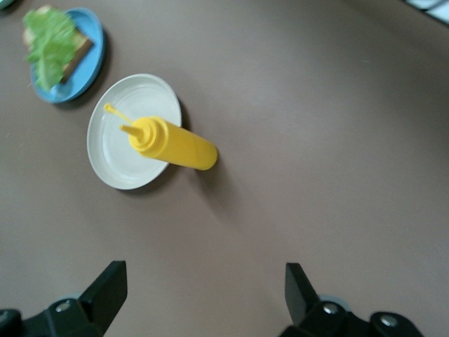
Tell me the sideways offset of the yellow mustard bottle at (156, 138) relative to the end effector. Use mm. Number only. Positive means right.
-60

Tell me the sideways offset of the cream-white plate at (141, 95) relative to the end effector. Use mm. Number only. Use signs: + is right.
-136

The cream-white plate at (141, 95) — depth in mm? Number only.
478

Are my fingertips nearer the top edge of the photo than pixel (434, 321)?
yes

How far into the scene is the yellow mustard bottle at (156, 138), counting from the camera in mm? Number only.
283

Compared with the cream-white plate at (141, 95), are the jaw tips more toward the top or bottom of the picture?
bottom

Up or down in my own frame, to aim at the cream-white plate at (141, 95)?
up

